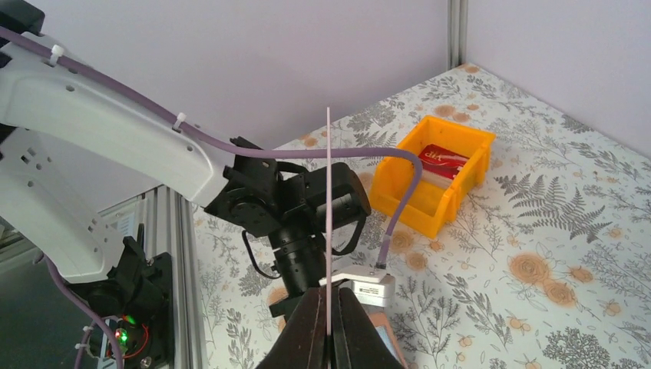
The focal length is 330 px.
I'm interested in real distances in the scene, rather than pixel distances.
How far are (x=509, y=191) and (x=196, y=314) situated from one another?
520 mm

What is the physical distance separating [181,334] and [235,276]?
11.1 centimetres

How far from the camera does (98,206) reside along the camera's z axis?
72.5cm

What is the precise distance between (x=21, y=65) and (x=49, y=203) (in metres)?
0.16

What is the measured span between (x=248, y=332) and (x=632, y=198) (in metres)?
0.57

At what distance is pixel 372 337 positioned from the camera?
63mm

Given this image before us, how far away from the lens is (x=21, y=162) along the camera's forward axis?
11.58 inches

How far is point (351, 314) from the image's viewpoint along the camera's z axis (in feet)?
0.24

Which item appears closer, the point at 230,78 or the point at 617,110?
the point at 617,110

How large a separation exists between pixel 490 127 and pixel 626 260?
29.6 centimetres

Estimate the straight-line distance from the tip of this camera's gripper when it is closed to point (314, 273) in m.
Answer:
0.28

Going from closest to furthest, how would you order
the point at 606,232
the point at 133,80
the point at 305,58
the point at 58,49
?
the point at 58,49
the point at 606,232
the point at 133,80
the point at 305,58

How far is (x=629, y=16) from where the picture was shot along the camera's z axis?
436 mm

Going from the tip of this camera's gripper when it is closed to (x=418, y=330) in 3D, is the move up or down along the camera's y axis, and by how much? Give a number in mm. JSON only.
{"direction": "down", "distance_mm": 144}

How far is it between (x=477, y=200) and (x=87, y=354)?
0.65m

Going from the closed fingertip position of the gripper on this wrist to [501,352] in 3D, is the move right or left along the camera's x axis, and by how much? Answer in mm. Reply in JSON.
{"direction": "right", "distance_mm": 196}

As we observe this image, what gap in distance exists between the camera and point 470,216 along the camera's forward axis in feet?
1.63

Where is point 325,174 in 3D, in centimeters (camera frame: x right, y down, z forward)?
(-0.2, -1.5, 36.4)

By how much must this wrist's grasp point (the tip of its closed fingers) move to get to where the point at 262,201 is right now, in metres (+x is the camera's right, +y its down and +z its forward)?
(-0.065, -0.020, 0.231)

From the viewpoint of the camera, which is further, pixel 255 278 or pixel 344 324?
pixel 255 278

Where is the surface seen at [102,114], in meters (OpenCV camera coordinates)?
(-0.173, -0.057, 0.252)

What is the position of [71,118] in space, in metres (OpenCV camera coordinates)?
(-0.195, -0.053, 0.249)

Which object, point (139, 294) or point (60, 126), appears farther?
point (139, 294)

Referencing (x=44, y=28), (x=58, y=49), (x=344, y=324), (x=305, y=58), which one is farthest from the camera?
(x=305, y=58)

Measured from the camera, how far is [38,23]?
253 millimetres

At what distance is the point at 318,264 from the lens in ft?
1.21

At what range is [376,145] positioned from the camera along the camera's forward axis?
25.85 inches
